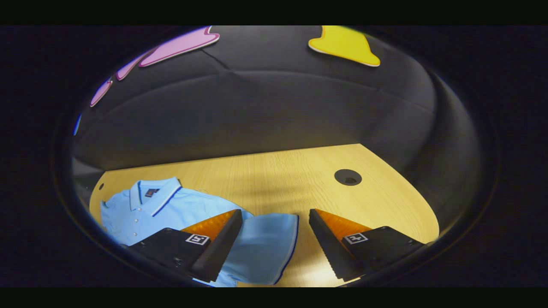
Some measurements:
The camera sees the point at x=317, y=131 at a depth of 30.3 cm.
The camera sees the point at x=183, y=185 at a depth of 21.7 cm.
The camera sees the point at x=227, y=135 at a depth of 27.4 cm.
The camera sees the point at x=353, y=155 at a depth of 27.7 cm.
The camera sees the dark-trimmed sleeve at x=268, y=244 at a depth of 12.3 cm.
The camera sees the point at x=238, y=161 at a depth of 27.6 cm.
